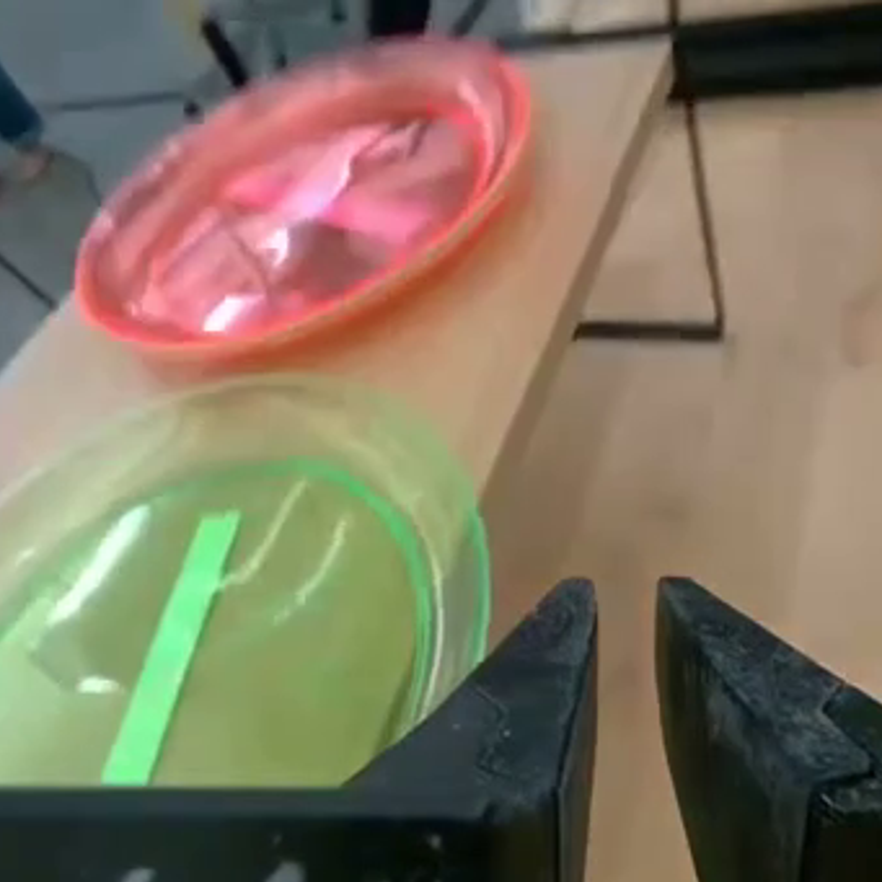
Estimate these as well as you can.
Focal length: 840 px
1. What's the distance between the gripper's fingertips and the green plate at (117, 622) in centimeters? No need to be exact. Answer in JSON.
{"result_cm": 15}
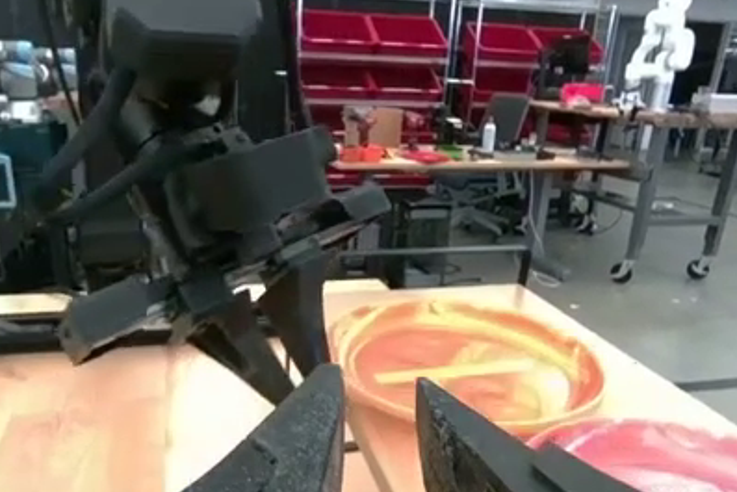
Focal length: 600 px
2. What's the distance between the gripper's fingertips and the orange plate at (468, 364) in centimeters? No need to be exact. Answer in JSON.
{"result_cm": 26}
